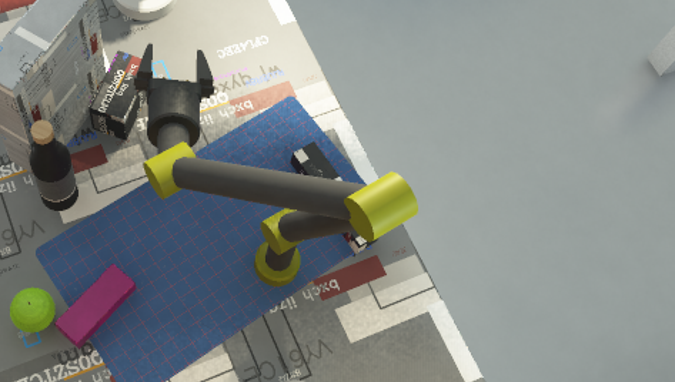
What is the distance between the camera and the bottle at (52, 168)? Give it in cm. Digits only. 131
What depth would a depth sensor at the camera report for the box at (117, 97)? Give it in cm. Digits only. 146
Is it the case that the spot at (166, 60) lies farther from the camera than the spot at (488, 198)? No
From this vantage point, how far off is the spot at (173, 205)? Give it in cm. Digits only. 148
please estimate depth for the spot at (191, 328)
Give it in cm. Digits only. 141
